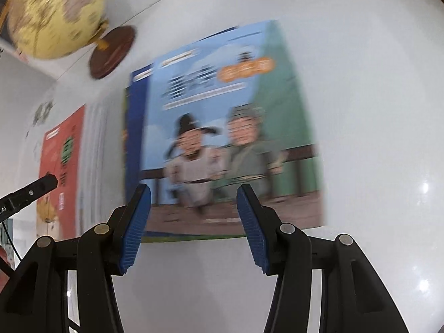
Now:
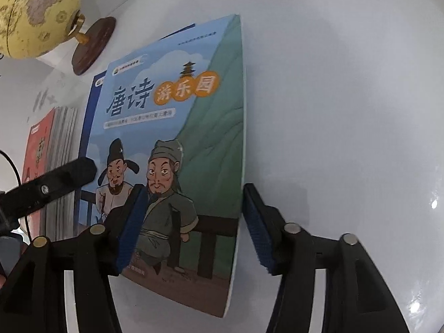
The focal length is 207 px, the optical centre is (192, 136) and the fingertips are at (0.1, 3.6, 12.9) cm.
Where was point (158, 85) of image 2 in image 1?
[220, 69]
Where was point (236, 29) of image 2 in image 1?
[276, 29]
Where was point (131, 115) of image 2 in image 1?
[197, 94]
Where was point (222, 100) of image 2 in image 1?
[281, 73]
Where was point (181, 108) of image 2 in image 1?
[249, 82]
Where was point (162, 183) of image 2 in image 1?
[247, 137]
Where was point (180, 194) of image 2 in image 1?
[264, 140]
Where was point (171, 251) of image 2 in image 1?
[270, 186]
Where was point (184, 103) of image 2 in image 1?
[250, 78]
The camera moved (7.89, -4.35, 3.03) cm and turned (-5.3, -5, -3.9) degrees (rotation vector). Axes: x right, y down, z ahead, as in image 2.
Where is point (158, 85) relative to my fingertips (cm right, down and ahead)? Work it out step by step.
Match in image 1: (220, 69)
Lens distortion: small
Without the rotation = (220, 69) rotated by (5.3, 5, 3.9) degrees = (245, 49)
Disparity in x = 245 - 158 = 87 px
Pixels from centre = 245 - 192 = 53 px
Depth = (focal length * move right - pixels from centre * move ahead) / disparity = (207 * 7.89 - 53 * 3.03) / 87 = (1633.23 - 160.59) / 87 = 1472.64 / 87 = 16.9 cm
Right of the camera ≈ -2.9 cm
Down from the camera ≈ -4.3 cm
Offset = (right, down, depth) - fingertips = (-2.9, -4.3, 16.9) - (0.1, 3.6, 12.9) = (-3.0, -7.9, 4.0) cm
Between the fingers? no
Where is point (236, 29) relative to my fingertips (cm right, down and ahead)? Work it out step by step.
Match in image 1: (276, 29)
Lens distortion: too large to triangulate
Estimated depth ≈ 14.1 cm
Right of the camera ≈ 3.4 cm
Down from the camera ≈ -8.3 cm
Offset = (right, down, depth) - fingertips = (3.4, -8.3, 14.1) - (0.1, 3.6, 12.9) = (3.3, -11.9, 1.2) cm
Between the fingers? no
